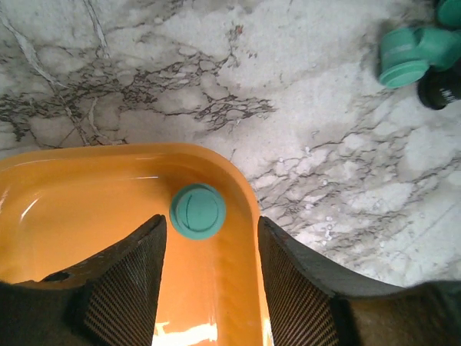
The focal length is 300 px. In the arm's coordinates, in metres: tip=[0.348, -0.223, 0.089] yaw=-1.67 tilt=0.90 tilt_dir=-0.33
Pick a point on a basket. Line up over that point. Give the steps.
Basket: pixel (61, 200)
Where the gripper would land: (186, 213)
Offset right in the picture ≈ -0.079 m
Offset up in the picture ≈ 0.007 m
Picture right, in the arm's axes = (cos(yaw), sin(yaw)) = (cos(-1.67), sin(-1.67)) = (-0.099, -0.995)
Picture up, in the arm's axes = (-sin(yaw), cos(yaw)) = (0.995, -0.099)
Move = offset right · picture right + offset up · picture up = -0.079 · (-0.099, -0.995) + 0.007 · (0.995, -0.099) = (0.015, 0.078) m
Goal = tip + move = (0.348, -0.223) + (0.015, 0.078) = (0.363, -0.145) m
Length of the move = √(0.015² + 0.078²) = 0.079 m
Lined up to begin with (within 0.02 m)? 0.079 ≥ 0.02, so no
